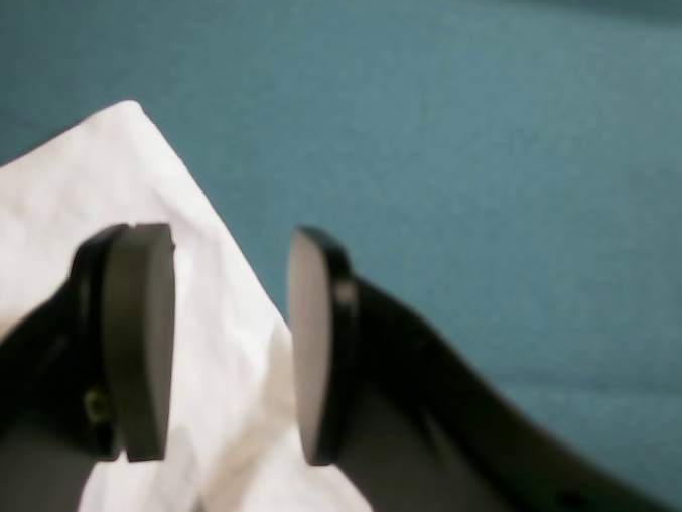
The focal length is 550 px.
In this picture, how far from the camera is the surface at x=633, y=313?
25 cm

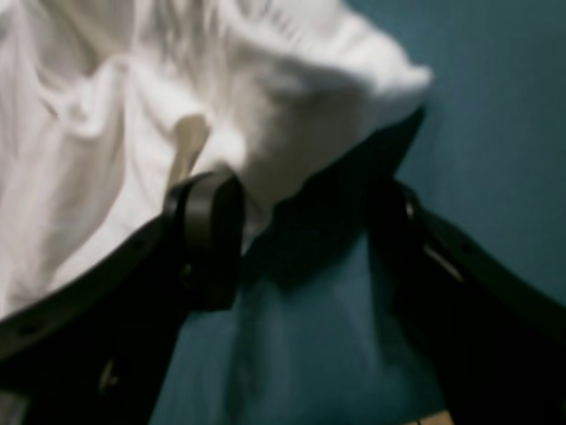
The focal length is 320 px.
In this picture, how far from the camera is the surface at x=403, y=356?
11 cm

